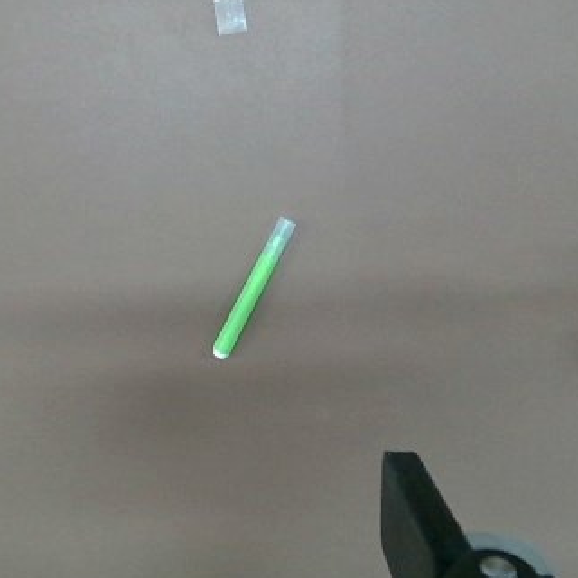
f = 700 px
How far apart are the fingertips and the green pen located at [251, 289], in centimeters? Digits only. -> 43.1
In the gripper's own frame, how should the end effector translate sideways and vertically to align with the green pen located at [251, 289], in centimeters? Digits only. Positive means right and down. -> (3.6, 4.9)
